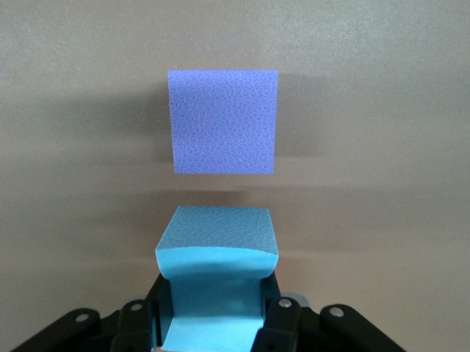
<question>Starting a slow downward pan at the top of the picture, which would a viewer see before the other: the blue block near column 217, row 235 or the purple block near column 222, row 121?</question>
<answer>the purple block</answer>
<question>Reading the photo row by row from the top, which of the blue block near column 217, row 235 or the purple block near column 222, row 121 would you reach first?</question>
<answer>the purple block</answer>
